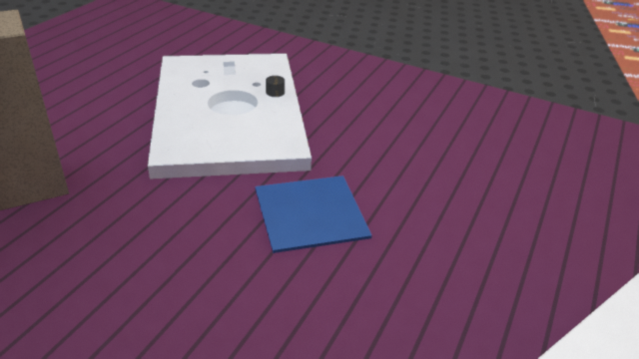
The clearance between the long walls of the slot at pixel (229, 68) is 1.0 centimetres.
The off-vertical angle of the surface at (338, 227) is 90°.
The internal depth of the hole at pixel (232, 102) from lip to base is 1.0 centimetres.
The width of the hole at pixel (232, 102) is 3.9 centimetres.
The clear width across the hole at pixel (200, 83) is 1.5 centimetres.
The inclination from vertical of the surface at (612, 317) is 90°.
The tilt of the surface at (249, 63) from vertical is 90°.
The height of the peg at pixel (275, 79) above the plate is 1.2 centimetres.
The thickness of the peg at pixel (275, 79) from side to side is 1.6 centimetres.
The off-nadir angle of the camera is 52°.
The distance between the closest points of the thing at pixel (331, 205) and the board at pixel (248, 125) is 1.3 centimetres.
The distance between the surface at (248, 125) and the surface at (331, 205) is 10.0 centimetres.
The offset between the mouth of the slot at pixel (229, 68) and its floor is 0.5 centimetres.
